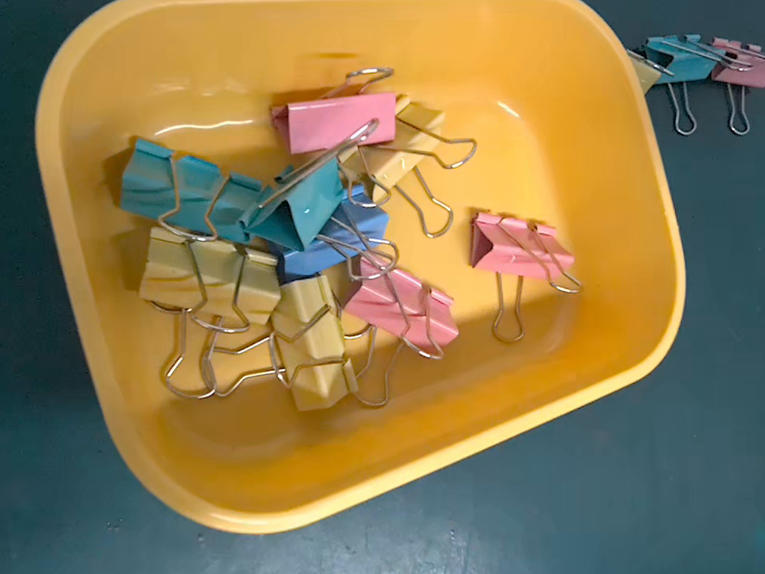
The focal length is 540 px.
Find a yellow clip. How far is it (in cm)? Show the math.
Pixel: (308, 332)
Edges: (292, 281), (327, 406)
Apparent span = √((327 − 292)² + (406 − 281)²) = 130 px
Real span ≈ 5.0 cm
Depth = focal length × real span ÷ apparent span = 540 × 5.0 ÷ 130 = 20.8 cm
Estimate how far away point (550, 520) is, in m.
0.279
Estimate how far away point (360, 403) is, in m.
0.240
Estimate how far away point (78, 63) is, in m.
0.153
